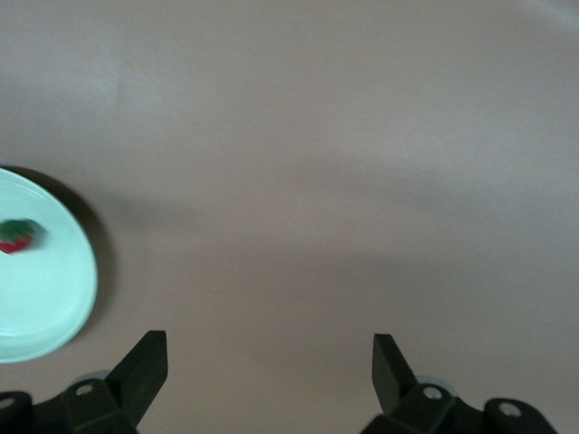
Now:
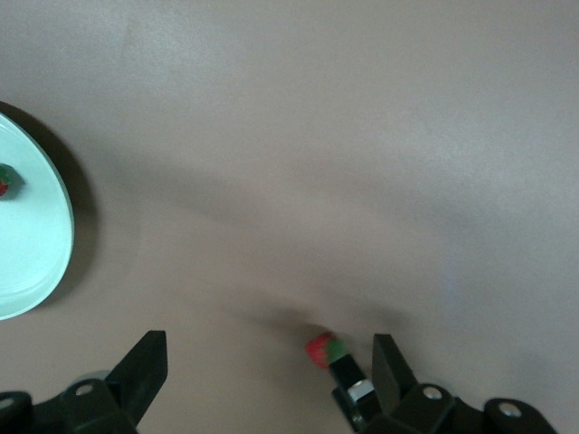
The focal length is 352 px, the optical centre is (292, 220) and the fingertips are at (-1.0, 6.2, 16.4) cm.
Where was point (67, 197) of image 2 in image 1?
[86, 238]
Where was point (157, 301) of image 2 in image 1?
[175, 317]
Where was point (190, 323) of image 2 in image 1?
[206, 331]
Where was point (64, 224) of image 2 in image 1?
[86, 262]
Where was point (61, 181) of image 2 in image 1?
[80, 225]
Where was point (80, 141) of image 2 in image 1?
[89, 188]
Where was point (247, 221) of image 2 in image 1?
[246, 232]
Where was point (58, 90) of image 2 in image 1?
[65, 149]
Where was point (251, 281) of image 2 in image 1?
[257, 285]
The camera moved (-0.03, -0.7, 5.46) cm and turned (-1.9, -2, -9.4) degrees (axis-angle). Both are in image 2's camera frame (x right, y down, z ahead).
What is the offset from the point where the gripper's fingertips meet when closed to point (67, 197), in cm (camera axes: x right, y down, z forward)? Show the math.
Match in image 1: (86, 238)
Lens distortion: small
Corrected for the turn = (86, 238) rotated by (1.9, 2, 9.4) degrees = (103, 194)
Shift in x = 103 - 67 = 36 px
Pixels from centre = 103 - 292 = -189 px
Depth = (focal length * move right - pixels from centre * move ahead) / shift = (352 * (-0.03) - (-189) * 5.46) / 36 = (-10.56 - (-1031.94)) / 36 = 1021.38 / 36 = 28.4 cm
Right of the camera ≈ -18.4 cm
Down from the camera ≈ -1.9 cm
From the fingertips = (right, down, depth) - fingertips = (-18.4, -1.9, 28.4) - (-1.0, 6.2, 16.4) = (-17.4, -8.1, 12.0) cm
Would the fingertips close on that exact spot? no
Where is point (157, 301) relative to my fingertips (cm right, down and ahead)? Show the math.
Match in image 1: (175, 317)
Lens distortion: small
Corrected for the turn = (175, 317) rotated by (1.9, 2, 9.4) degrees = (176, 285)
Shift in x = 176 - 157 = 19 px
Pixels from centre = 176 - 292 = -116 px
Depth = (focal length * move right - pixels from centre * move ahead) / shift = (352 * (-0.03) - (-116) * 5.46) / 19 = (-10.56 - (-633.36)) / 19 = 622.8 / 19 = 32.8 cm
Right of the camera = (x - centre x) * depth / focal length = (157 - 292) * 32.8 / 352 = -12.6 cm
Down from the camera = (y - centre y) * depth / focal length = (301 - 220) * 32.8 / 352 = 7.5 cm
From the fingertips = (right, down, depth) - fingertips = (-12.6, 7.5, 32.8) - (-1.0, 6.2, 16.4) = (-11.6, 1.3, 16.4) cm
Would the fingertips close on that exact spot? no
